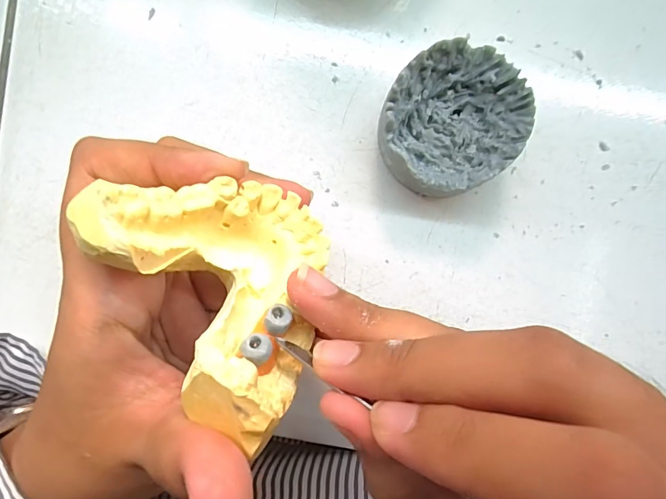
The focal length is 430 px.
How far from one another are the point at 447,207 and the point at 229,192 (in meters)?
0.096

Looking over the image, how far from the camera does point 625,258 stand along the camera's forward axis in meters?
0.179

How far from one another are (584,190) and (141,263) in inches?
6.66

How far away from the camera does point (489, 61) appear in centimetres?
15.2

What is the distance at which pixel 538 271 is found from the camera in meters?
0.179

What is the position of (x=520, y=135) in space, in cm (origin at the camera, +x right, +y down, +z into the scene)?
(6.5, -4.0, 15.0)

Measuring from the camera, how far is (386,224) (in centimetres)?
17.8

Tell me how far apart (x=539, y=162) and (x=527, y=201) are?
1.7 centimetres

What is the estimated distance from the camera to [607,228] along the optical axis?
177mm

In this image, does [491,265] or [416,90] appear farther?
[491,265]

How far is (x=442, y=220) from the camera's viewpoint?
0.178m

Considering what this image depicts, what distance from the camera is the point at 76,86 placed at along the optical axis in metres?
0.176

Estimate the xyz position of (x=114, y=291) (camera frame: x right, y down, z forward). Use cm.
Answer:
(-5.9, 1.1, 11.5)

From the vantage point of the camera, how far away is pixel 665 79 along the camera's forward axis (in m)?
0.172

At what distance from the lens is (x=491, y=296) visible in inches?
7.06

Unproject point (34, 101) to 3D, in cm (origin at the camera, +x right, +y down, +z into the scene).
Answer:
(-12.3, -6.1, 17.7)

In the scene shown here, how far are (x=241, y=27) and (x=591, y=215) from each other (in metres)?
0.163

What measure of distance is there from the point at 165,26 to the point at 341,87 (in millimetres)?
76

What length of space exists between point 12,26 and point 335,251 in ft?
0.528
